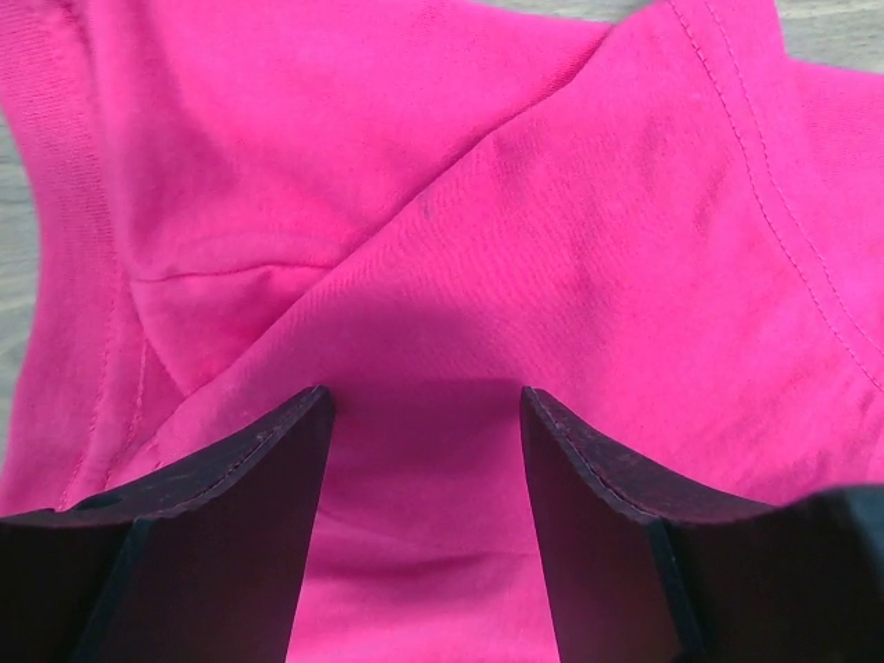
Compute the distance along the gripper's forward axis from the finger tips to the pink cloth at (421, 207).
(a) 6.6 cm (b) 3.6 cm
b
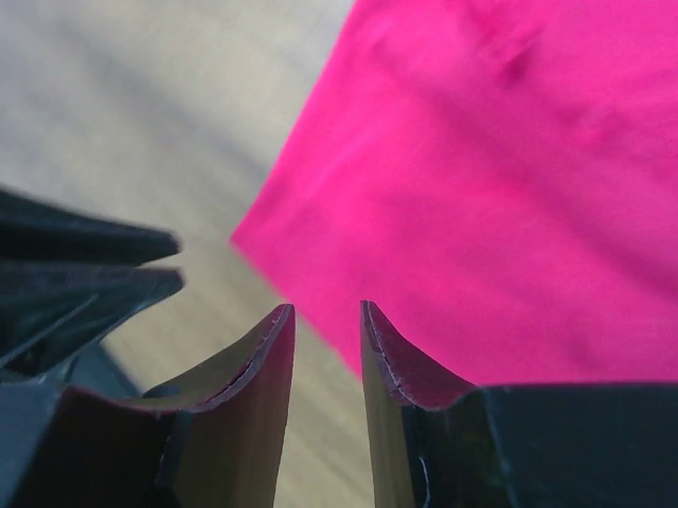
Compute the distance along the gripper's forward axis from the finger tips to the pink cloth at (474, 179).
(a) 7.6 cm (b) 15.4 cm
a
